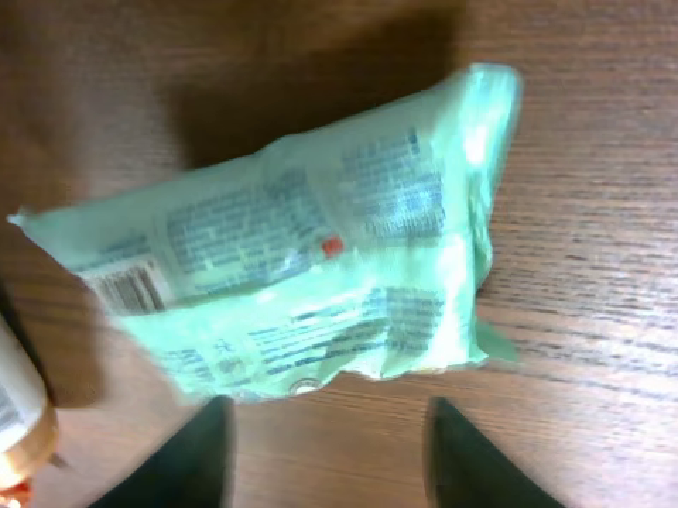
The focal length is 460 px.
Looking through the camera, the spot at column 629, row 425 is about 0.160 m away.
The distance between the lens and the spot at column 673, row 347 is 0.140 m.
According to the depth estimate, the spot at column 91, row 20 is 0.127 m from the camera.
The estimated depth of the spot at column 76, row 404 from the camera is 0.232 m.
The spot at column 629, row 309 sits 0.137 m from the camera.
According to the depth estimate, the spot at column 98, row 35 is 0.129 m from the camera.
